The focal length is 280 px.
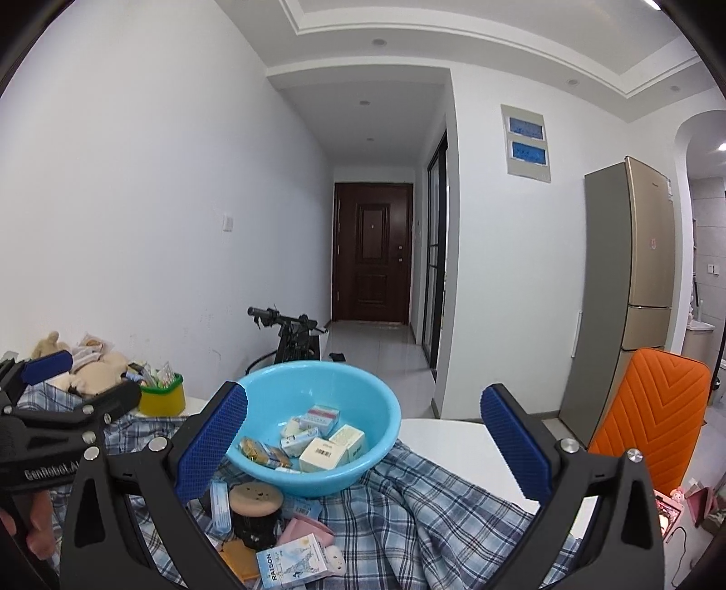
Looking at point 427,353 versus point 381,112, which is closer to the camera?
point 381,112

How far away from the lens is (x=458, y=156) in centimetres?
131.3

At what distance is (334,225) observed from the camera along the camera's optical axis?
3.77 meters

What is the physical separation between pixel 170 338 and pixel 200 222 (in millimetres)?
520

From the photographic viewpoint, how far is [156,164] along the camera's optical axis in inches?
27.46

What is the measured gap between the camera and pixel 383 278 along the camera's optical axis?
3847 millimetres

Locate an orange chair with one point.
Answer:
[653, 408]

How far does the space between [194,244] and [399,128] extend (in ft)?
7.17

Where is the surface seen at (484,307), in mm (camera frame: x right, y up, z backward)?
(701, -13, -1467)

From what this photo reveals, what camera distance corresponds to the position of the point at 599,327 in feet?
3.76

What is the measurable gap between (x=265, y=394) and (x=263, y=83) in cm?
189.9

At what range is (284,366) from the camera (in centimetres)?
51.9

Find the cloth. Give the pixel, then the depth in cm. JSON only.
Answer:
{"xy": [431, 508], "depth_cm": 28.8}

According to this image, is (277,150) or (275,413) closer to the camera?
(275,413)

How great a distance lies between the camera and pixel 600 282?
1150mm

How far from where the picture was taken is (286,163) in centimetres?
198.5

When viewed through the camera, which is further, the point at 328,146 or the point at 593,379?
the point at 328,146

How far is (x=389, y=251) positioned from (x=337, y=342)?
1.45 m

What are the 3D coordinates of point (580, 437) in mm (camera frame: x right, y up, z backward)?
(1341, -809, -1157)

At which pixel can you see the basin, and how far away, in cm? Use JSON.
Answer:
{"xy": [317, 391], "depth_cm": 52.6}
